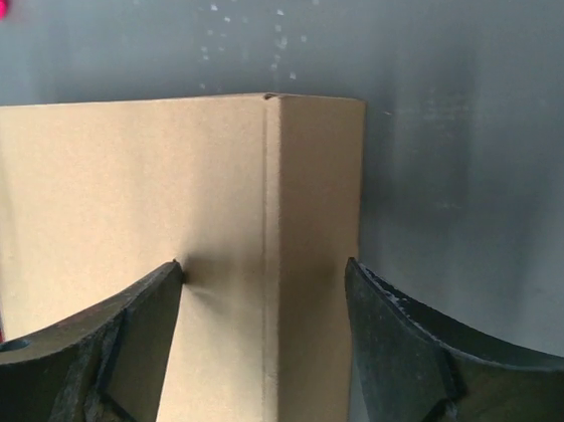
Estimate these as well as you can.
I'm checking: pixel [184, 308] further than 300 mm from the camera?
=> Nope
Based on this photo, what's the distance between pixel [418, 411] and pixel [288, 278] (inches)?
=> 2.2 in
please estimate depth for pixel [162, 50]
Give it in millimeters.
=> 220 mm
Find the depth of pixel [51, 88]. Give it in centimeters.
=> 30.0 cm
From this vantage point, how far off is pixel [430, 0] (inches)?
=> 5.4 in
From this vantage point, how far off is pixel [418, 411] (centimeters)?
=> 7.8 cm
